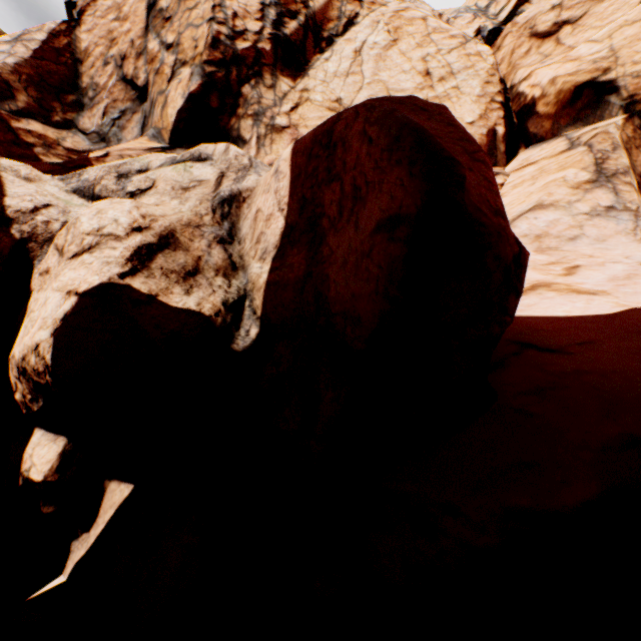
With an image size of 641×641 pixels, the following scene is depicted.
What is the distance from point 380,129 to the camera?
10.3ft

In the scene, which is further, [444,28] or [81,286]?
[444,28]

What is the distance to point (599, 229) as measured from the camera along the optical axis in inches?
326

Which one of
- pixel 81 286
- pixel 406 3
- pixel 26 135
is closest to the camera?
pixel 81 286

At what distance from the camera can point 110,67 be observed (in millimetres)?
17047

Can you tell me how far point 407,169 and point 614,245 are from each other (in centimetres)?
797

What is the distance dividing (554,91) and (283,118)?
11.1 m

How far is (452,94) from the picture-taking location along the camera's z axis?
48.3 feet

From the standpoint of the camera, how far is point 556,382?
3607 mm

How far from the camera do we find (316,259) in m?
3.85

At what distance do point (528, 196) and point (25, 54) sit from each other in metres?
23.9

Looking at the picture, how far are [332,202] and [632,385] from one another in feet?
12.4

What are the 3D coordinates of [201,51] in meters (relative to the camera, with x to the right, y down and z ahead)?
(-5.12, -11.61, 13.84)

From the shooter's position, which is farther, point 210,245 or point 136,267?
point 210,245

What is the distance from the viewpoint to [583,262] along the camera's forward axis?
668cm

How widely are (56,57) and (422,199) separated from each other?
24.4 metres

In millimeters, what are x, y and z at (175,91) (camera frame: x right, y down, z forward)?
(-6431, -10170, 14242)

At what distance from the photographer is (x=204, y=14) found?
14.4m

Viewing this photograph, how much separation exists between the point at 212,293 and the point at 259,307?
75cm

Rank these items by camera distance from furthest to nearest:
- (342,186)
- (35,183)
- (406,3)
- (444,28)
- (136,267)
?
(406,3)
(444,28)
(35,183)
(136,267)
(342,186)

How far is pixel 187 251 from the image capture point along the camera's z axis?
5.04 m

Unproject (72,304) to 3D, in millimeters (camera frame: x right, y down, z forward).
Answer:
(-3035, -190, 3924)

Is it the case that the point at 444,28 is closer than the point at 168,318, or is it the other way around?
the point at 168,318
